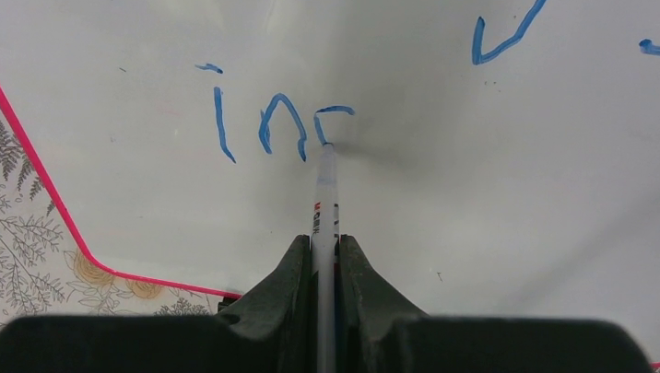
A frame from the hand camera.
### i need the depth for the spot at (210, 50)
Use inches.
Estimated at 6.1 in.

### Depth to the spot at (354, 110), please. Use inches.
Roughly 6.6 in.

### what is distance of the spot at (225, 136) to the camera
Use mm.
Maybe 185 mm.

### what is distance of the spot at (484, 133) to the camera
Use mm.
I'd say 167 mm.

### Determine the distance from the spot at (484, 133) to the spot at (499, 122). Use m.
Just about 0.007 m.

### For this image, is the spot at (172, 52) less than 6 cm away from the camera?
No

